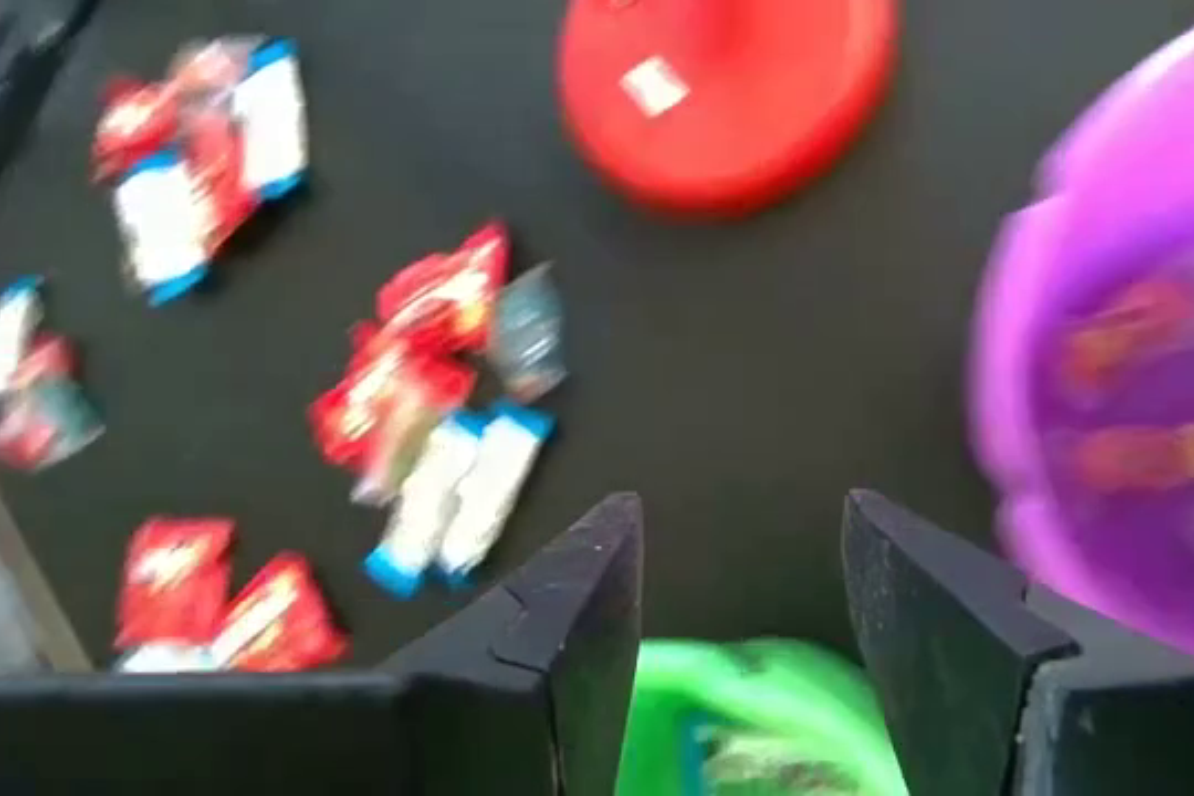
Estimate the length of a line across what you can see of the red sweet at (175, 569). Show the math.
Physical size: about 7.2 cm
Opposite edges: (169, 640), (180, 521)
Size in pixels = sqrt((180 - 169)^2 + (640 - 521)^2) = 120 px
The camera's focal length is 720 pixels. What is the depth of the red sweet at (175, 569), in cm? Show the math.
Distance = focal length * physical size / size in pixels = 720 * 7.2 / 120 = 43.2 cm
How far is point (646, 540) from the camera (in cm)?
34.1
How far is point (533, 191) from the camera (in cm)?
37.0
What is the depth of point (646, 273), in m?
0.35
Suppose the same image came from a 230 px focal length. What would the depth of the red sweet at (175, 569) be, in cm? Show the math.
Distance = focal length * physical size / size in pixels = 230 * 7.2 / 120 = 13.8 cm
